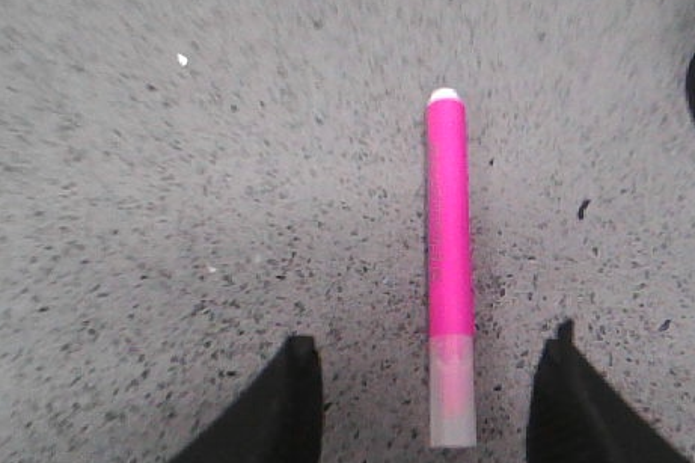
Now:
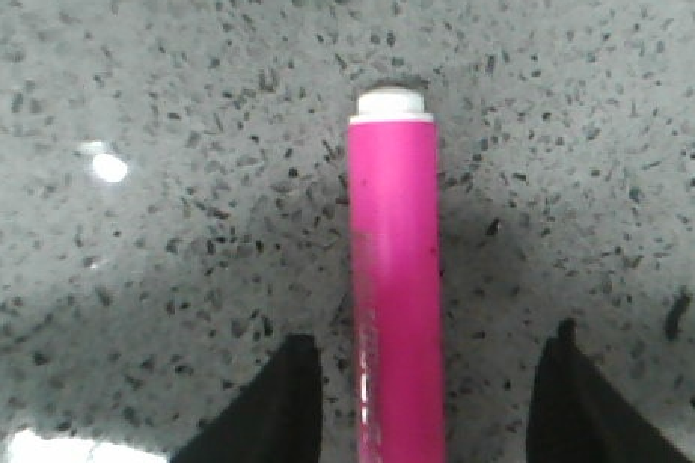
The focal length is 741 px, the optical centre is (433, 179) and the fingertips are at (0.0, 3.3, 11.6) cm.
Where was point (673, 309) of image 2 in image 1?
[580, 206]
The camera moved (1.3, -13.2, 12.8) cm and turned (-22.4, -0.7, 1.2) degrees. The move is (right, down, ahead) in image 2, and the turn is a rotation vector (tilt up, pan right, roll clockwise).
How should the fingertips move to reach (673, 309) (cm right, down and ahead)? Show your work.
Same point in image 1: (580, 206)
Lens distortion: small
With the camera's turn undone = (580, 206) rotated by (22.4, 0.7, -1.2) degrees = (597, -99)
Shift in y = -99 - 309 = -408 px
Pixels from centre = -99 - 179 = -278 px
Depth = (focal length · move down - pixels from centre · move ahead) / shift = (741 · (-13.2) - (-278) · 12.8) / (-408) = (-9781.2 - (-3558.4)) / (-408) = -6222.8 / (-408) = 15.3 cm
Right of the camera = (x - centre x) · depth / focal length = (673 - 433) · 15.3 / 741 = 5.0 cm
Down from the camera = (y - centre y) · depth / focal length = (309 - 179) · 15.3 / 741 = 2.7 cm
From the fingertips = (right, down, depth) - fingertips = (5.0, 2.7, 15.3) - (0.0, 3.3, 11.6) = (5.0, -0.6, 3.7) cm
Between the fingers? no
